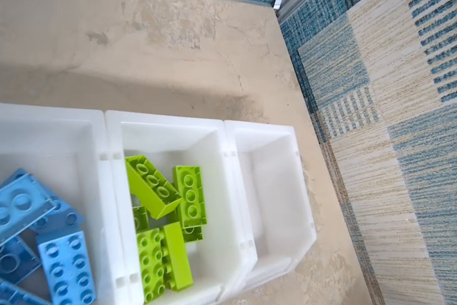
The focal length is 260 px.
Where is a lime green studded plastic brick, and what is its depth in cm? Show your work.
Pixel: (187, 177)
Endpoints: (184, 166), (192, 226)
Apparent span = sqrt((192 - 184)**2 + (226 - 166)**2) = 61 px
True span ~ 6.3 cm
Depth = focal length * true span / apparent span = 260 * 6.3 / 61 = 26.9 cm
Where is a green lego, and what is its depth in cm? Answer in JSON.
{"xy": [179, 280], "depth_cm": 26.4}
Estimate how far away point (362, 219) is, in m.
0.568
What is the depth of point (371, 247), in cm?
57.0
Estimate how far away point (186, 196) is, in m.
0.285
